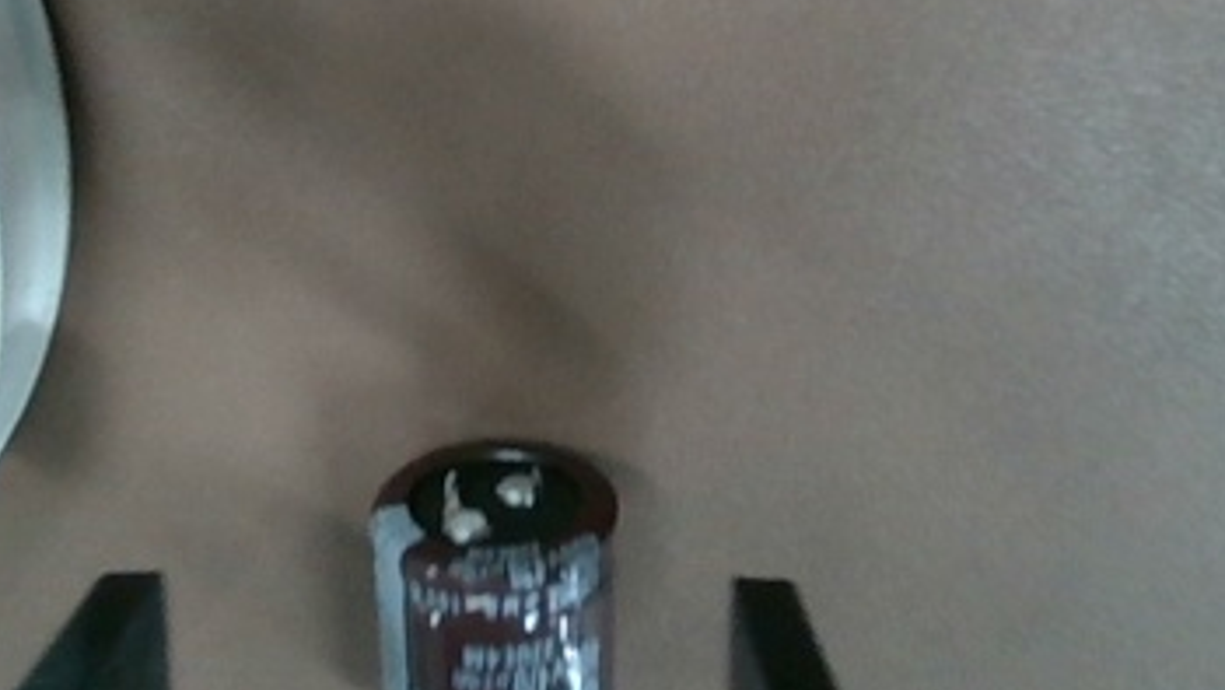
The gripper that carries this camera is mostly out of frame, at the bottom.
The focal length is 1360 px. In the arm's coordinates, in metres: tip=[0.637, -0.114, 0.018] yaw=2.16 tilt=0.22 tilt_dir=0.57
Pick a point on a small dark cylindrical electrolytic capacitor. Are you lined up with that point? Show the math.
Small dark cylindrical electrolytic capacitor: at (495, 653)
Spot straight below the gripper: (444, 682)
Error right in the picture: about 0.007 m
Error up in the picture: about 0.007 m
Picture right, in the arm's axes = (cos(yaw), sin(yaw)) = (cos(2.16), sin(2.16)) = (-0.556, 0.831)
Picture up, in the arm's axes = (-sin(yaw), cos(yaw)) = (-0.831, -0.556)
Move = error right * picture right + error up * picture up = 0.007 * (-0.556, 0.831) + 0.007 * (-0.831, -0.556) = (-0.010, 0.002) m
Target = tip + move = (0.637, -0.114) + (-0.010, 0.002) = (0.627, -0.112) m
Distance to move = sqrt((-0.010)^2 + 0.002^2) = 0.010 m
Lined up (within 0.02 m)? 0.010 < 0.02, so yes
